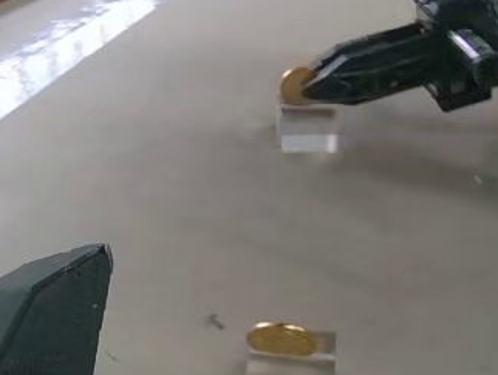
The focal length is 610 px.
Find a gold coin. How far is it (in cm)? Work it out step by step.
Location: (288, 340)
Opposite edges: (248, 336), (316, 342)
Apparent span = √((316 - 248)² + (342 - 336)²) = 68 px
Physical span ≈ 2.2 cm
Distance = focal length × physical span / apparent span = 610 × 2.2 / 68 = 19.7 cm
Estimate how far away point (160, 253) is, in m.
0.256
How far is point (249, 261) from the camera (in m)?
0.255
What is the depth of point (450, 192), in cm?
29.9
